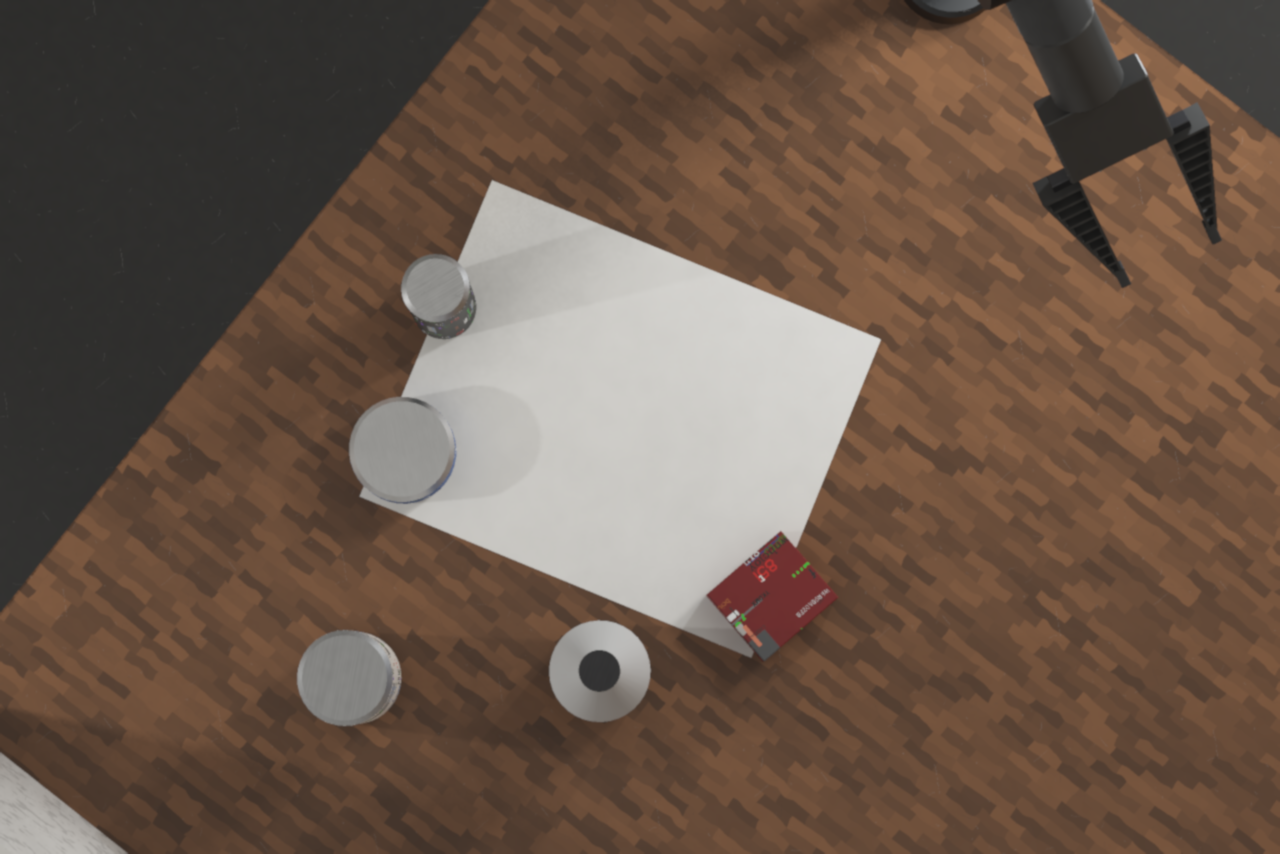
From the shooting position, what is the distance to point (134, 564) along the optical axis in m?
2.551

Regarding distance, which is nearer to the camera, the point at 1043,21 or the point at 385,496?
the point at 1043,21

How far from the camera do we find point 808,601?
2.526 m

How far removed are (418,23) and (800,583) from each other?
1110mm

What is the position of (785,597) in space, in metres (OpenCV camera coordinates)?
(0.117, 0.137, 2.527)

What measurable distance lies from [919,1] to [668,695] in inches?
23.63

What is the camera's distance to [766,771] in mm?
2543

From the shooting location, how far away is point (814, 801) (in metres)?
2.541

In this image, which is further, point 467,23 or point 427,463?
point 467,23

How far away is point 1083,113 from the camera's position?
214.3cm

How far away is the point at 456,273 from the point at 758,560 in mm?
341

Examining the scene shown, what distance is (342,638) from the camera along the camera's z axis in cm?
243.8

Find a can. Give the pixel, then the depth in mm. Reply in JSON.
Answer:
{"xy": [348, 677], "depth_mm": 2436}

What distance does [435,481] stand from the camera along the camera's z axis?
8.279ft

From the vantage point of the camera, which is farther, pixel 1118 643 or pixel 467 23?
pixel 467 23

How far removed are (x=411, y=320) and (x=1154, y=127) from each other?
68.7 cm

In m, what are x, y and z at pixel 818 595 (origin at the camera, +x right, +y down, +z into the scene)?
(0.143, 0.135, 2.527)

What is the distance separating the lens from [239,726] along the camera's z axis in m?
2.541
